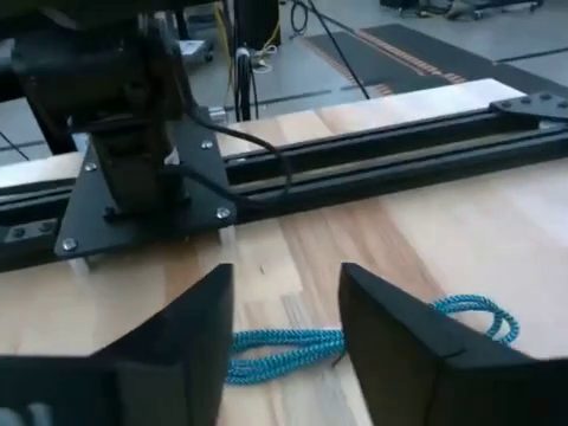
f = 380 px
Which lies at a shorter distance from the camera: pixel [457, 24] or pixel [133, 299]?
pixel [133, 299]

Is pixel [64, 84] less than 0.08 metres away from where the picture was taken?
no

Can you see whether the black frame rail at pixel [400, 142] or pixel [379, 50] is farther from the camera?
pixel [379, 50]

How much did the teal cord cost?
I can't tell the cord's price from the photo.

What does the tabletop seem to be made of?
Light-coloured wood

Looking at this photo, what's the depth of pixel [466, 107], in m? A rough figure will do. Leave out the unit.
0.41

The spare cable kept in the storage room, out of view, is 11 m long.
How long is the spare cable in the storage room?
The spare cable in the storage room is 11 m long.

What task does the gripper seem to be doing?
It seems to be handling or getting ready to pick up a teal cord on the table.

